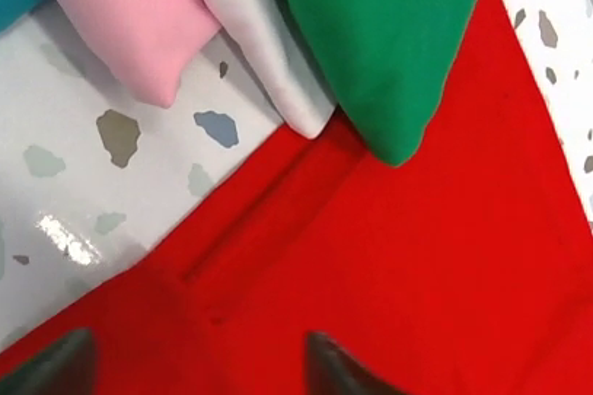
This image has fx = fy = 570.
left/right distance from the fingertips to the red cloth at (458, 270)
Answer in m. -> Right 0.118 metres
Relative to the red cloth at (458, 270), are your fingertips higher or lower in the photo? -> Lower
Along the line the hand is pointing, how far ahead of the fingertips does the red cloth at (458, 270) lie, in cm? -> 9.1 centimetres
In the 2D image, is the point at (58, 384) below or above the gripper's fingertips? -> Below
